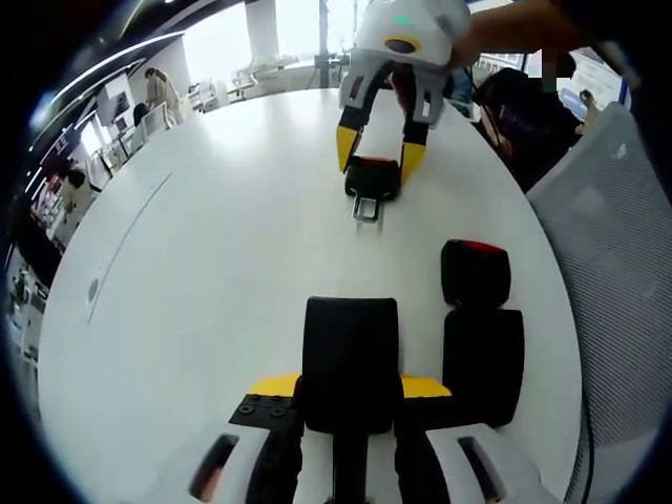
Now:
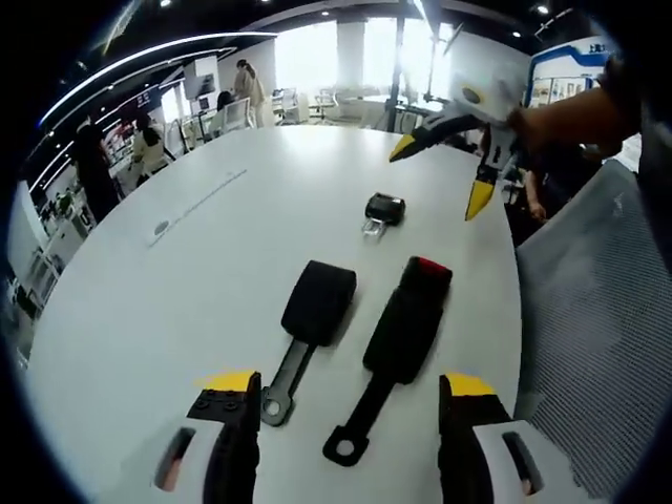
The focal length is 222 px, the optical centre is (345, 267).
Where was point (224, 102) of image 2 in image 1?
[140, 115]
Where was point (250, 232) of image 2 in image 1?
[190, 269]
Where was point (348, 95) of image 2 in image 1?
[266, 69]
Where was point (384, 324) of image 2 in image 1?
[466, 379]
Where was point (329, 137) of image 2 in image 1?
[256, 110]
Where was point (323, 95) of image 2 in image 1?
[241, 76]
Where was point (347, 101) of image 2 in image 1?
[266, 75]
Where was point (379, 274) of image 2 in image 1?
[407, 283]
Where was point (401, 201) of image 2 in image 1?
[393, 163]
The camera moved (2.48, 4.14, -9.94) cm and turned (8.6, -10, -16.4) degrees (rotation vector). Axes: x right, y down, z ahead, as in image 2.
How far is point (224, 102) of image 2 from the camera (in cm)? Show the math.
Match in image 1: (140, 115)
Lens distortion: too large to triangulate
Estimated depth ≈ 175.7 cm
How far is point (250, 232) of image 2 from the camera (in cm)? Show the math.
Match in image 1: (190, 269)
Lens distortion: too large to triangulate
Estimated depth ≈ 28.7 cm
